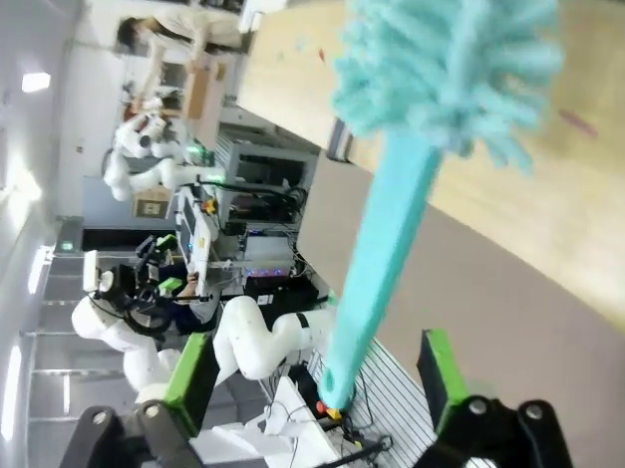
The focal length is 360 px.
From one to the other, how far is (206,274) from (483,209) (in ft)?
8.340

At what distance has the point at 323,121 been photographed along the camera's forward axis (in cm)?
42.4

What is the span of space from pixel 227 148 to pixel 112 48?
4.370 metres

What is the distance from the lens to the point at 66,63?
4390 mm

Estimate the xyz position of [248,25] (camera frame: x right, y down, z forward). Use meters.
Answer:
(-0.346, -1.140, 1.721)

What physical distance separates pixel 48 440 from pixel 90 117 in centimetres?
495.9

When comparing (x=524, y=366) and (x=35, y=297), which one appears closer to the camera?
(x=524, y=366)

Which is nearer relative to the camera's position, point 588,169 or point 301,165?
point 588,169

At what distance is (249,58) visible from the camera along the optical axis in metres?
0.665

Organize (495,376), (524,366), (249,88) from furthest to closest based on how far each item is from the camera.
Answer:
(249,88)
(495,376)
(524,366)

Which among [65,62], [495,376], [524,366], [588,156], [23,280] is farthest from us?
[65,62]

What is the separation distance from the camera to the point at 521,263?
53.1 cm

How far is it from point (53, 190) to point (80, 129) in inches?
44.29

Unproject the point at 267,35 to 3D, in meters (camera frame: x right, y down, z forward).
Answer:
(-0.082, -0.366, 0.592)

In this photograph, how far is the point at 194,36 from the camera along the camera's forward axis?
2.029 m

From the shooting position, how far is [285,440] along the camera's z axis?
1.302 metres

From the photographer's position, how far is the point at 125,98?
519.1cm

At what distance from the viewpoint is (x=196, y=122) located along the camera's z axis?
7.641ft

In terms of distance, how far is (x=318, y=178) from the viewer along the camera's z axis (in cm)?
106.4

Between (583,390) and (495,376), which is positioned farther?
(495,376)

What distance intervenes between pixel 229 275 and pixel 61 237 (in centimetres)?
438.7

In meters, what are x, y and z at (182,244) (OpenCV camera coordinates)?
(-1.135, 0.089, 3.023)

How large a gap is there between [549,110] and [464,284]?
49.0 cm
